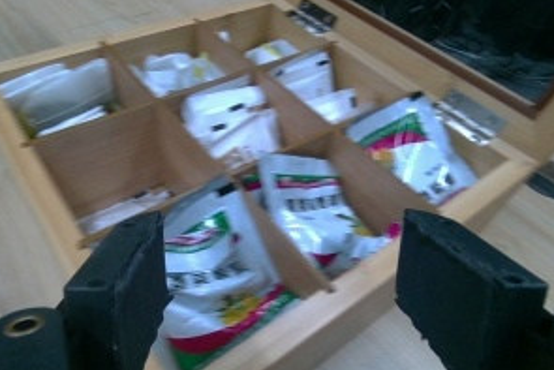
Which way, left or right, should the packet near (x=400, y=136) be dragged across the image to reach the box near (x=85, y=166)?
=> Left
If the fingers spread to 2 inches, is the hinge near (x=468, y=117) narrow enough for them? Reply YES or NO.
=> YES
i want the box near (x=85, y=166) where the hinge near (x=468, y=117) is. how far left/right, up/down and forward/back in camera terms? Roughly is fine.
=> 9 inches to the right, then 1 inch up, then 1 inch forward
